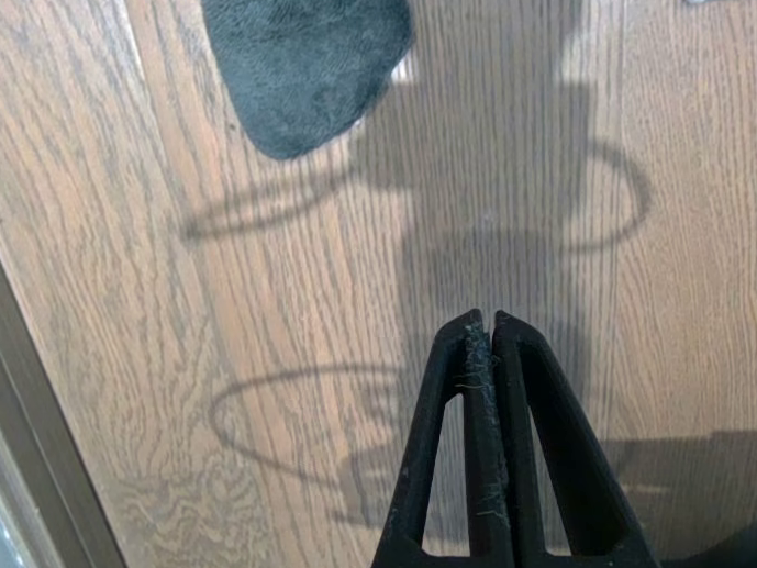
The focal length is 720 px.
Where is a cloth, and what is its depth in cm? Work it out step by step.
Position in the image: (302, 52)
Edges: (218, 70), (411, 17)
Span in the image = sqrt((411 - 218)^2 + (70 - 17)^2) = 200 px
Real span ≈ 10.0 cm
Distance from the camera = focal length * real span / span in the image = 720 * 10.0 / 200 = 36.0 cm
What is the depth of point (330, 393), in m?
0.48
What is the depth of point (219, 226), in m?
0.42
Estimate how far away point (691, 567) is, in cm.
54.9
